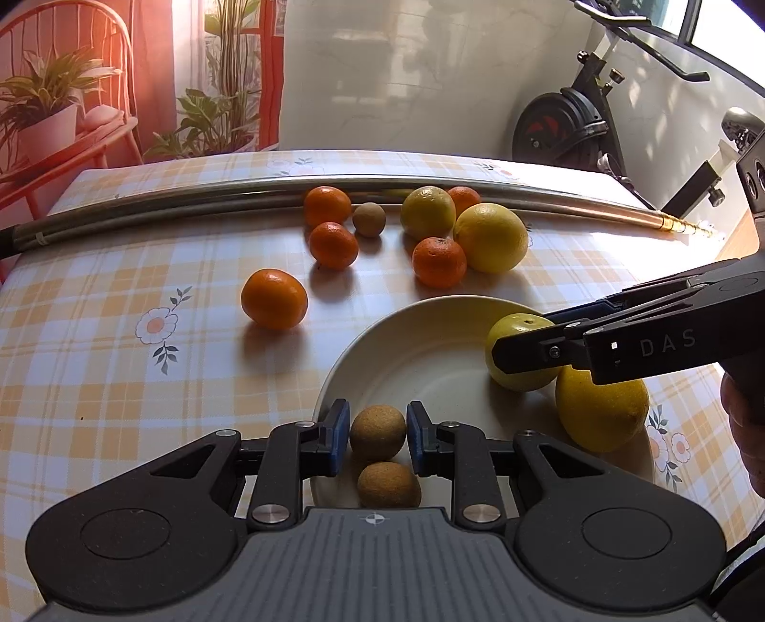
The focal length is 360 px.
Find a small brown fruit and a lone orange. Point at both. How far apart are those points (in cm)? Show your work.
Small brown fruit: pixel (369, 219), depth ~ 27.5 cm
Lone orange: pixel (273, 297), depth ~ 19.3 cm
Gap across the image ~ 8.5 cm
Depth gap = 27.5 - 19.3 = 8.2 cm
Distance = sqrt(gap across the image**2 + depth gap**2) = sqrt(8.5**2 + 8.2**2) = 11.8 cm
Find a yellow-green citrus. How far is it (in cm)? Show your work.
Location: (427, 213)
Opposite edges: (400, 217), (455, 208)
Apparent span = sqrt((455 - 400)**2 + (217 - 208)**2) = 56 px
Real span ~ 4.5 cm
Distance from the camera = focal length * real span / apparent span = 360 * 4.5 / 56 = 28.9 cm
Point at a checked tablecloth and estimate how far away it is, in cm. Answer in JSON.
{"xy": [120, 268], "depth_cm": 22.9}
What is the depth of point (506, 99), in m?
1.255
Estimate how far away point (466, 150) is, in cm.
143.6
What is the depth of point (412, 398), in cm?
19.2
